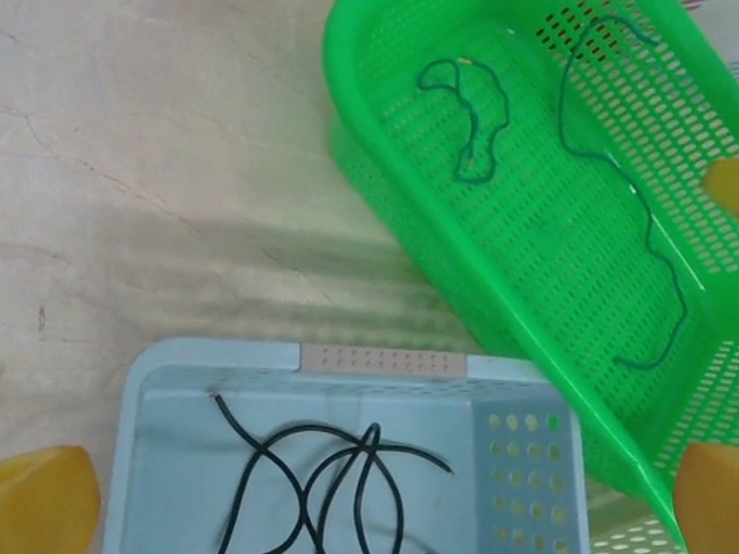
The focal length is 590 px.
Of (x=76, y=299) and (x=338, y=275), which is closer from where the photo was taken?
(x=76, y=299)

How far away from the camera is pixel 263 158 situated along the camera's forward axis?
33.9cm

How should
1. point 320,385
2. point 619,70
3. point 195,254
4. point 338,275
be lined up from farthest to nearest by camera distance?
point 619,70, point 338,275, point 195,254, point 320,385

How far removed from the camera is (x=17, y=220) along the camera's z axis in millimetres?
280

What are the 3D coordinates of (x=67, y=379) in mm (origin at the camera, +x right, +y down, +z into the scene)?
(-141, 48, 275)

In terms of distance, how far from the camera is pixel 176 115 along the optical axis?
32.3cm

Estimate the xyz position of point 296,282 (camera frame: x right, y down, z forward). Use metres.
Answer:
(-0.041, 0.003, 0.331)

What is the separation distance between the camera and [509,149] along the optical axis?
1.356 ft

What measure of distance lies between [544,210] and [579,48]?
0.124 m

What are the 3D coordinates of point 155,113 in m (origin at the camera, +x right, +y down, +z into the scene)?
(-0.117, -0.090, 0.318)

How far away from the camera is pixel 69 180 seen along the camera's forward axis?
0.962 ft

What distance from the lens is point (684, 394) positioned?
0.420 metres

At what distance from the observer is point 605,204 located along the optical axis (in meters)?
0.442

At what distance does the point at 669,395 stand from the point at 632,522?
11.8cm

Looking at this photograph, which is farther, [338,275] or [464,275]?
[338,275]

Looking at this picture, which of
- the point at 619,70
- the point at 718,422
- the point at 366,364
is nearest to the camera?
the point at 366,364

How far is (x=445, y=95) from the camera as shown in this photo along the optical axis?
398mm

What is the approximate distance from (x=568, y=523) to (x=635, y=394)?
166mm

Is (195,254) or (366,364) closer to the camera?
(366,364)

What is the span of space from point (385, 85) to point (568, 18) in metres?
0.153

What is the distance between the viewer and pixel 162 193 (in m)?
0.311

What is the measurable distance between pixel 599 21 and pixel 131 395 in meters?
0.383

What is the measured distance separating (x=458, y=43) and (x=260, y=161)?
17.7cm
